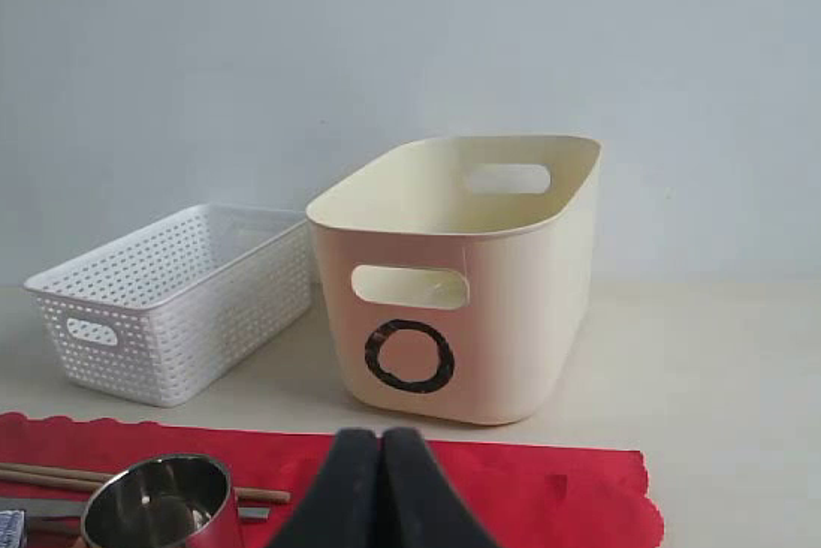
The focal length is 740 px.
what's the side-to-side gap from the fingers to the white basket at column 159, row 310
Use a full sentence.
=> The left/right gap between the gripper fingers and the white basket at column 159, row 310 measures 145 mm left.
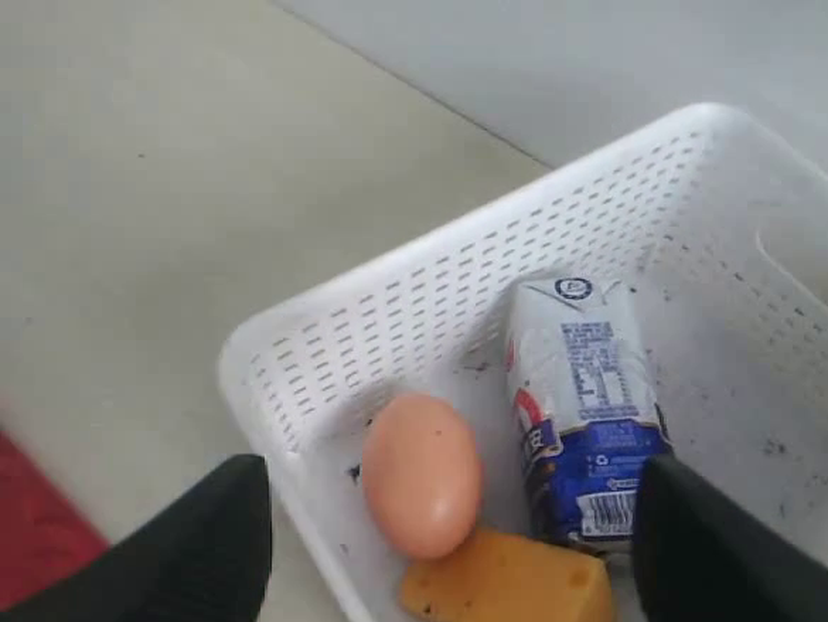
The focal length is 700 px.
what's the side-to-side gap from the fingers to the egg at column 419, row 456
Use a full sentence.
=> The left/right gap between the gripper fingers and the egg at column 419, row 456 measures 10 mm left.
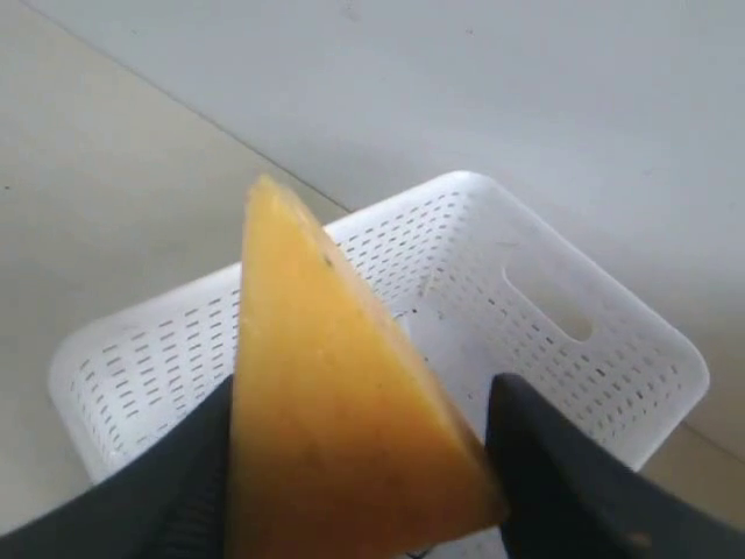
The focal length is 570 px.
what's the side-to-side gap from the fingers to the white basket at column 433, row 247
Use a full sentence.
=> The left/right gap between the gripper fingers and the white basket at column 433, row 247 measures 35 mm right.
